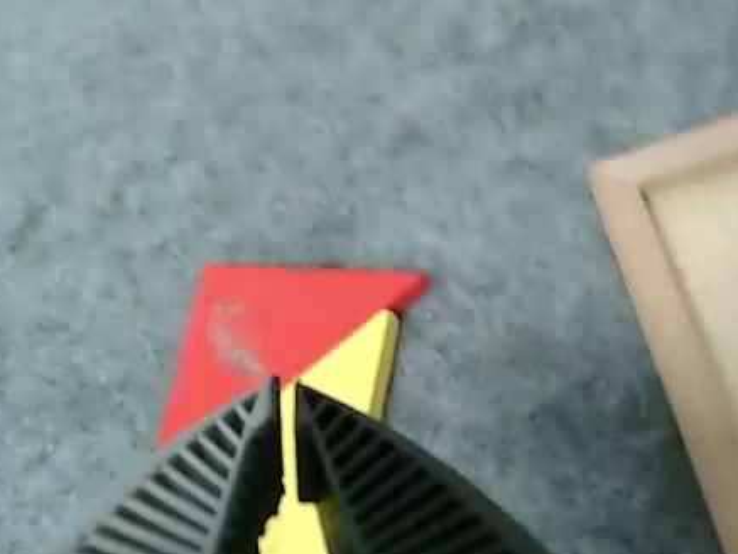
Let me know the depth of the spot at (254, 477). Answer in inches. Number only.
4.2
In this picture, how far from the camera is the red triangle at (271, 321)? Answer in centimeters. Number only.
20.3
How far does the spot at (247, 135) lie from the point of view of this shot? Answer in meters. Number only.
0.246
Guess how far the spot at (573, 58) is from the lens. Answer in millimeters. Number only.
211
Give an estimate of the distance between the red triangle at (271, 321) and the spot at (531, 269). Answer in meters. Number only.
0.069
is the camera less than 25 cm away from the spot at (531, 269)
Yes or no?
Yes.
